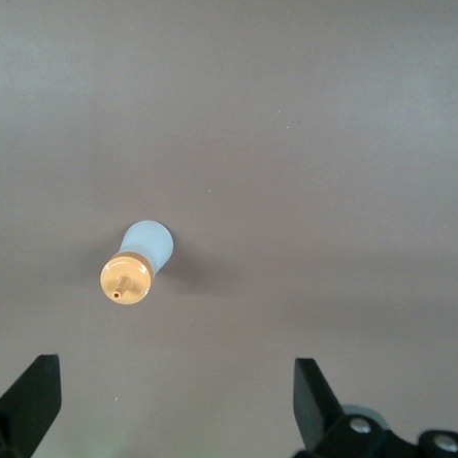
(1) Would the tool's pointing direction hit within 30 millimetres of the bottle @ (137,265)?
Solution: No.
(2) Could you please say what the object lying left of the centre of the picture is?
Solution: A small bottle
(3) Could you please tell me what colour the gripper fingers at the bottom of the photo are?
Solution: The gripper fingers are black.
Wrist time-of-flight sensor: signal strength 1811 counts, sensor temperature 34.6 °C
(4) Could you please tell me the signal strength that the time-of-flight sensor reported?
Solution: The time-of-flight sensor reported a signal strength of 1811 counts.
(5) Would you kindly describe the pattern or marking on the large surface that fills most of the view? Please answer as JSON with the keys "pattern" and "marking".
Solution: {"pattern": "plain", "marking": "a few tiny pale specks"}
